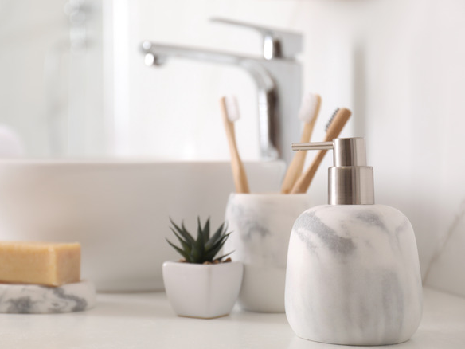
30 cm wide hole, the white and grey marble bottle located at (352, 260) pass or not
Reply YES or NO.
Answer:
YES
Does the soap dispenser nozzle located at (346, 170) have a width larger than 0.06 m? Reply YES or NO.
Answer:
NO
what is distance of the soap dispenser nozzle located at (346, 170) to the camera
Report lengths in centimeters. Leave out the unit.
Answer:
83
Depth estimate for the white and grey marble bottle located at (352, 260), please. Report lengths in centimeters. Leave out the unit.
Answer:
80
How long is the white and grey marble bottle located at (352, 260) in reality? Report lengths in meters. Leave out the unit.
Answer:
0.16
